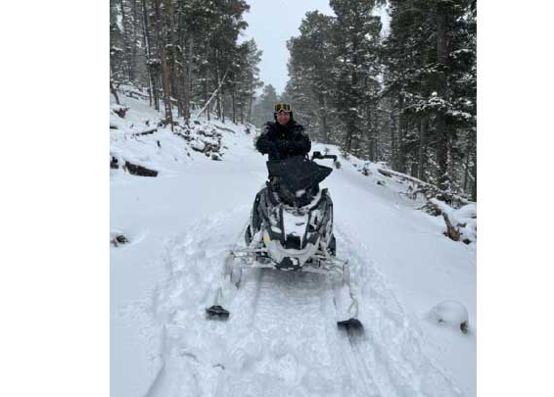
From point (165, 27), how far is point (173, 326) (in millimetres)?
24457

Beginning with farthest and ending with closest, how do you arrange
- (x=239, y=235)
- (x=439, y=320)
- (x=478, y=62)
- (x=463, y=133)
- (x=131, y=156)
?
(x=463, y=133) → (x=131, y=156) → (x=239, y=235) → (x=439, y=320) → (x=478, y=62)

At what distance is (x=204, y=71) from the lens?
88.7ft

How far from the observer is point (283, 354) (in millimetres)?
2604

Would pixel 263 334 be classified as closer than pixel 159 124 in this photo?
Yes

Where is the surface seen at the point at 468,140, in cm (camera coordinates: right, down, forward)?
(593, -179, 994)

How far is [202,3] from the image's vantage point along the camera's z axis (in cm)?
1973

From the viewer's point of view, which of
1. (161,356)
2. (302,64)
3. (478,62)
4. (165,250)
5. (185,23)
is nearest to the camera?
(478,62)

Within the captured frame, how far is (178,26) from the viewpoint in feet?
71.7

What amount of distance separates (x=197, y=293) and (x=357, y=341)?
166cm

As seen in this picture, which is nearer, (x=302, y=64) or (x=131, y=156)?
(x=131, y=156)

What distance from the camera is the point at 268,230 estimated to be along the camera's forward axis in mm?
3638

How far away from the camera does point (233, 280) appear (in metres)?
3.72

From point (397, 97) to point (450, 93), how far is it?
369 inches

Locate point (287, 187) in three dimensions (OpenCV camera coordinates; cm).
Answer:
(12, -13, 389)

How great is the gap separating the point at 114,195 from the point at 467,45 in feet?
30.7

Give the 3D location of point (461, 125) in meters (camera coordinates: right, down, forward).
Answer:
(4.84, -1.90, 8.42)

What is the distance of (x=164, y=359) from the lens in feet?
7.83

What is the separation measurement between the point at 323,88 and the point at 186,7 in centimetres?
1131

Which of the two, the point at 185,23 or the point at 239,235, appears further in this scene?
the point at 185,23

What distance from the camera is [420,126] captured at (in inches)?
589

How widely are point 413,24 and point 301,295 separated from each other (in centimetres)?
916

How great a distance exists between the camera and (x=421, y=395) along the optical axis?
222cm
